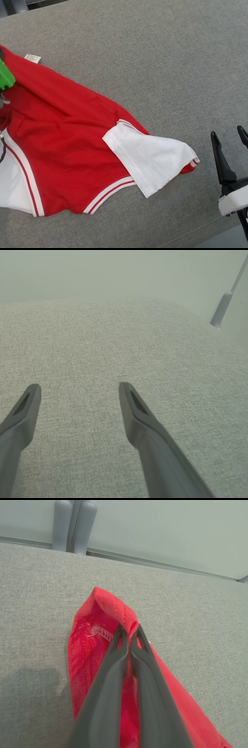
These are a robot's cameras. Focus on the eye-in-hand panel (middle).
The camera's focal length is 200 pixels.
Point (157, 375) is how far from point (66, 362)?
[A] 105mm [B] 41mm [C] 66mm [D] 169mm
-> [A] 105mm
From the viewpoint of this shot, is point (115, 313) under 600mm away?
[A] No [B] Yes
-> [B] Yes
Less than 420mm from the camera: is that where point (222, 405) is?
[A] Yes [B] No
-> [A] Yes
What is the depth value of point (66, 362)?
[A] 225mm [B] 623mm [C] 375mm [D] 1035mm
-> [A] 225mm
